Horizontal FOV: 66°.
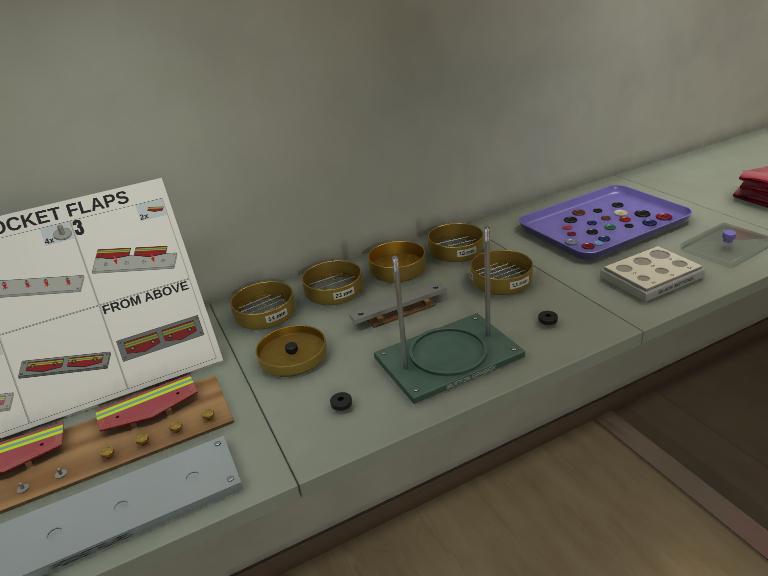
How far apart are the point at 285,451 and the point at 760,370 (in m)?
1.831

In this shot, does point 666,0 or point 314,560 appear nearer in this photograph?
point 666,0

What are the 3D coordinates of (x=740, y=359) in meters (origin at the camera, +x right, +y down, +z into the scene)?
(1.217, 0.244, 2.023)

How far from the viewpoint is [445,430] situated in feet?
2.593

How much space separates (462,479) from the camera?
5.481 ft

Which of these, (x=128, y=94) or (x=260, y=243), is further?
(x=260, y=243)

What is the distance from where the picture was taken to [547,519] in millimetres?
1558

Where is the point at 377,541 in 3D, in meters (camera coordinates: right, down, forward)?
(-0.017, 0.663, 1.551)

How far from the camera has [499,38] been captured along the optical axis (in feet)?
3.766

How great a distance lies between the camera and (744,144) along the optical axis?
5.057 ft

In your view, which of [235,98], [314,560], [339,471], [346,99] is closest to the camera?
[339,471]

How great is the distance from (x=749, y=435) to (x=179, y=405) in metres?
1.646

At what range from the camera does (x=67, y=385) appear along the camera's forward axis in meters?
0.859

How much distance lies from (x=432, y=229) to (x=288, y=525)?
803 mm

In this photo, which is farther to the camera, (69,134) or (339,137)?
(339,137)

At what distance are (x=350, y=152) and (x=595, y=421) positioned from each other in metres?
1.226

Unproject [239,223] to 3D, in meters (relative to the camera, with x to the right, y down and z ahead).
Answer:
(-0.260, -0.116, 1.067)

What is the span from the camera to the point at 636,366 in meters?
1.852

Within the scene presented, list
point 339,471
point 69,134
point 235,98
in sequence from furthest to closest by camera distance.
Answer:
point 235,98
point 69,134
point 339,471

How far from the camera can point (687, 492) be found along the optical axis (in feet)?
5.202

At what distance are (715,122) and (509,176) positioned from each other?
0.655 meters

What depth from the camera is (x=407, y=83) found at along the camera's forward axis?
1.100 metres

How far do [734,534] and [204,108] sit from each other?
5.100 feet
